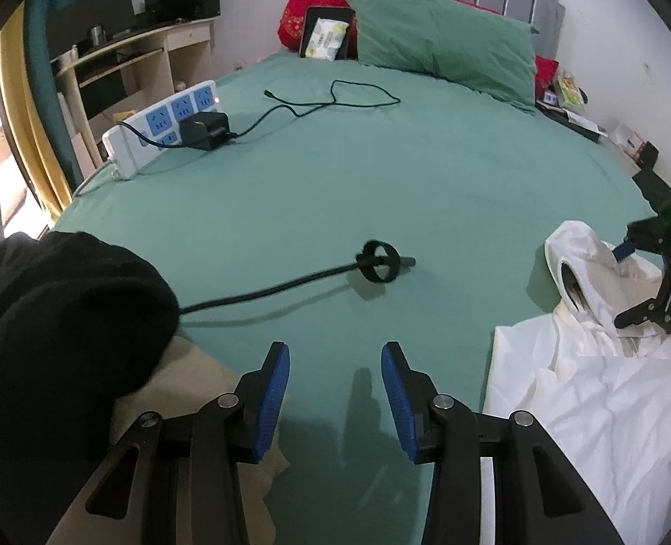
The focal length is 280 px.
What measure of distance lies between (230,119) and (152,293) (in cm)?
37.0

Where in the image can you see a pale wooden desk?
[127, 68]

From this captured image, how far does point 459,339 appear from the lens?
158 mm

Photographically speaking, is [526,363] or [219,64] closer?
[526,363]

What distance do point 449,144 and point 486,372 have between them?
317mm

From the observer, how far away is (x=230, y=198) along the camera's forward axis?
0.232m

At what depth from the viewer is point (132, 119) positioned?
0.738ft

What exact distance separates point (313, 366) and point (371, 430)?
0.047m

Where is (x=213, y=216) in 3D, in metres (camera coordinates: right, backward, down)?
(-0.103, -0.216, -0.048)

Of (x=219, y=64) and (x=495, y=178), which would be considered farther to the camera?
(x=219, y=64)

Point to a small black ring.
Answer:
(379, 267)

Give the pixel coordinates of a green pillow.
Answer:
(442,41)

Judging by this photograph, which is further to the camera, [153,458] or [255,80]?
[255,80]

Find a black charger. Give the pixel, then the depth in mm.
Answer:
[204, 131], 271 mm

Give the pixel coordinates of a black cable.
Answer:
[267, 293]

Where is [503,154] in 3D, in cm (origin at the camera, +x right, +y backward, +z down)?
(25.8, -34.3, -18.2)

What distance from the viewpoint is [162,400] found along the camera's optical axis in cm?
8.2

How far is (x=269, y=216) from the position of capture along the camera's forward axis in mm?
218

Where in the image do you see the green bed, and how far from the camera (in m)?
[384,171], 0.270 m

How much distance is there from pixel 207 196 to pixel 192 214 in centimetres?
2.7

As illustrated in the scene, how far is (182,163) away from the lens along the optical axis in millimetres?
273

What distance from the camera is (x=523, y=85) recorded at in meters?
0.583

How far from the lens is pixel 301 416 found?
127 millimetres
